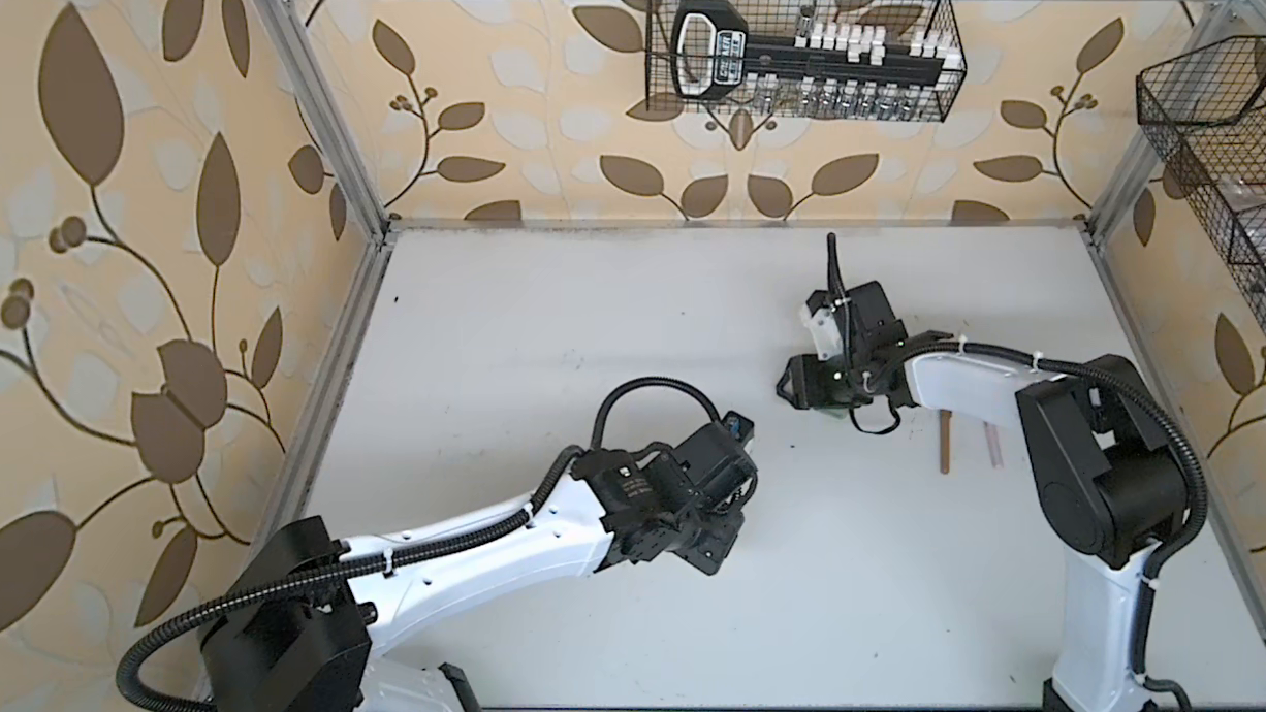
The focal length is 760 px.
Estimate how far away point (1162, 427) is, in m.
0.499
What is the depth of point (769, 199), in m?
1.234
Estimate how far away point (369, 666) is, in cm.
42.4
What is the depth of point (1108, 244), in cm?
125.2
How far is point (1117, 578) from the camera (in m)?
0.557
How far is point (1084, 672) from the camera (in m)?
0.629
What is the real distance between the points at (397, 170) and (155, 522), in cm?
60.3
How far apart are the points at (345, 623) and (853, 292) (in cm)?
57.4
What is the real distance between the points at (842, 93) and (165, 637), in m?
0.788
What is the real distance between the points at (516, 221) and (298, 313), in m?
0.362
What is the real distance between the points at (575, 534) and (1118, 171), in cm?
103.9
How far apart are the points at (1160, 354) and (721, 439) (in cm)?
83.2
